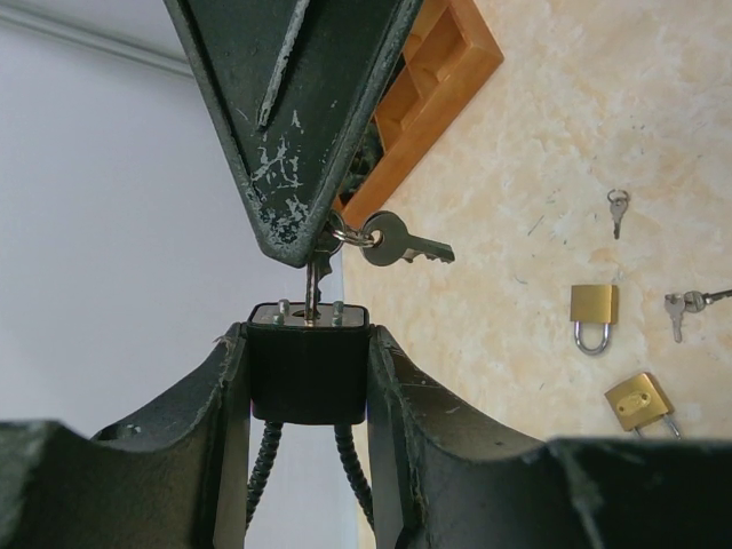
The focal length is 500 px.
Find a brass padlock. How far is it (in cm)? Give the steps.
Position in the image: (591, 296)
Edges: (594, 285), (594, 355)
Apparent size = 355 − 285 = 70 px
Physical size ≈ 5.7 cm
Distance = focal length × physical size ÷ apparent size = 500 × 5.7 ÷ 70 = 40.7 cm
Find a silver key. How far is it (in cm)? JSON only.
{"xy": [619, 197], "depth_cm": 40.4}
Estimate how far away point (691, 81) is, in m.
0.37
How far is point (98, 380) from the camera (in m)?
0.63
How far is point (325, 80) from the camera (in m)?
0.11
